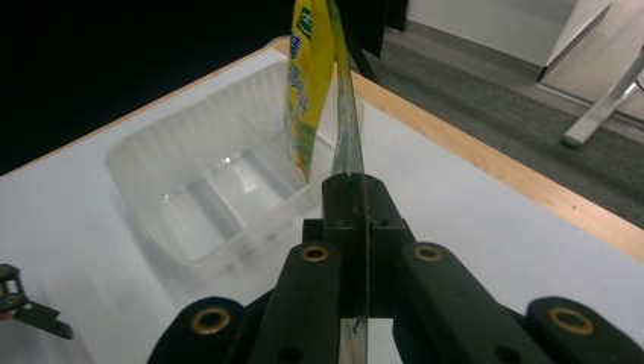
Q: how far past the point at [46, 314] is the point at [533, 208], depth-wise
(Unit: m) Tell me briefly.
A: Around 0.108 meters deeper.
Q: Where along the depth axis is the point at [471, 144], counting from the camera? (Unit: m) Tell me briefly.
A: The depth is 0.438 meters.
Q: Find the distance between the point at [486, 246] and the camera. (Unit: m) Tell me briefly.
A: 0.327 meters from the camera.
